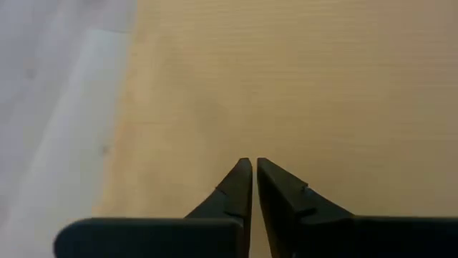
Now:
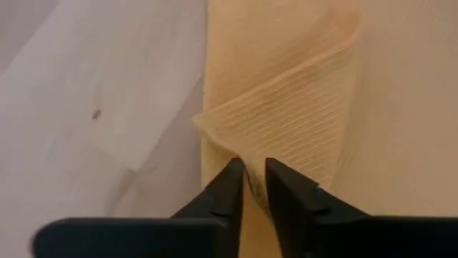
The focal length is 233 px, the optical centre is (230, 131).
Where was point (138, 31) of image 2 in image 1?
[121, 76]
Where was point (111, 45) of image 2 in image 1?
[103, 95]
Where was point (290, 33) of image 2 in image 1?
[246, 25]
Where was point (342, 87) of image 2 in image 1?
[316, 52]
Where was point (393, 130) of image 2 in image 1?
[399, 77]
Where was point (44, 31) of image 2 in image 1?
[60, 102]
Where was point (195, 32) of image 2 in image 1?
[164, 59]
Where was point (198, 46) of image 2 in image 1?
[168, 69]
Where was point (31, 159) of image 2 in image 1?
[61, 203]
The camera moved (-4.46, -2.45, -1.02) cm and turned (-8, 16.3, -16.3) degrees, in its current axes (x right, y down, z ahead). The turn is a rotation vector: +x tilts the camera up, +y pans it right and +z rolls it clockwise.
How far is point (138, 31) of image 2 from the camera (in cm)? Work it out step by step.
Match in image 1: (121, 76)
Lens distortion: small
Corrected for the turn = (121, 76) rotated by (8, -16.3, 16.3) degrees = (48, -22)
Disparity in x = 48 - 138 = -90 px
Pixels from centre = 48 - 230 = -182 px
Depth = (focal length × move right - pixels from centre × move ahead) / disparity = (233 × (-4.46) - (-182) × (-1.02)) / (-90) = (-1039.18 - 185.64) / (-90) = -1224.82 / (-90) = 13.6 cm
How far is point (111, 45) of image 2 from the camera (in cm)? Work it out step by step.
Match in image 1: (103, 95)
Lens distortion: small
Corrected for the turn = (103, 95) rotated by (8, -16.3, 16.3) degrees = (16, -8)
Disparity in x = 16 - 111 = -95 px
Pixels from centre = 16 - 230 = -214 px
Depth = (focal length × move right - pixels from centre × move ahead) / disparity = (233 × (-4.46) - (-214) × (-1.02)) / (-95) = (-1039.18 - 218.28) / (-95) = -1257.46 / (-95) = 13.2 cm
